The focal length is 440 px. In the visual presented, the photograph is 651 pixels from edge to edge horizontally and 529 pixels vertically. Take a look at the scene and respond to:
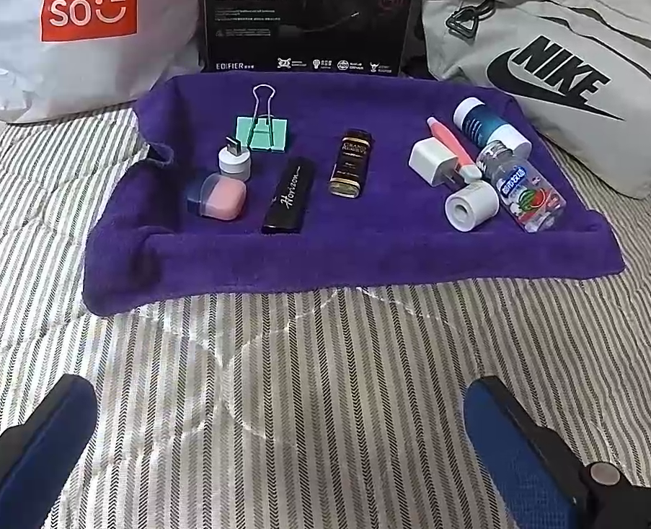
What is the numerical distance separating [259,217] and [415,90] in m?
0.21

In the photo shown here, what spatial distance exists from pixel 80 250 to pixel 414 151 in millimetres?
264

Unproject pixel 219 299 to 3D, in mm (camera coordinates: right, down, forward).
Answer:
(-64, 22, 265)

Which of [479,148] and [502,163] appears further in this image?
[479,148]

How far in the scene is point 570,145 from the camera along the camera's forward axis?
392 mm

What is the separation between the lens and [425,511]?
19.5cm

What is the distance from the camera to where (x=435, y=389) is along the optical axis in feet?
0.79

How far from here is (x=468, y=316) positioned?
274mm

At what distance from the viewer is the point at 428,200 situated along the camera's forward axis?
1.096ft

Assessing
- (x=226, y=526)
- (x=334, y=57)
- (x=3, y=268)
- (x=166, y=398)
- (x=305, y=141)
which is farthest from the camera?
(x=334, y=57)

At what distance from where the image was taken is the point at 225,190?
0.29m

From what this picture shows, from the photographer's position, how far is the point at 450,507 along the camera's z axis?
0.20m

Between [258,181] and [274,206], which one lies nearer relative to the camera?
[274,206]

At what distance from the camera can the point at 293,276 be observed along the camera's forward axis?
264 millimetres

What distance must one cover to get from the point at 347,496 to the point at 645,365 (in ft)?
0.78

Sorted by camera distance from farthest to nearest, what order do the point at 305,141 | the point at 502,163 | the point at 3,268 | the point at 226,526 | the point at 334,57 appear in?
1. the point at 334,57
2. the point at 305,141
3. the point at 502,163
4. the point at 3,268
5. the point at 226,526

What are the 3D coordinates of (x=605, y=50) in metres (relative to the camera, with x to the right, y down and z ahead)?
(0.276, -0.200, 0.327)

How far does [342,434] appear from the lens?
8.63 inches

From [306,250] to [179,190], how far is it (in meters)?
0.12

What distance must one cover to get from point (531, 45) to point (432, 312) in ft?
0.95

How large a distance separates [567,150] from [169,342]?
1.357 feet

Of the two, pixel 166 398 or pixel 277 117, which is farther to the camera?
pixel 277 117

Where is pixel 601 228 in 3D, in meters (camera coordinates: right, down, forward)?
(0.209, -0.025, 0.287)
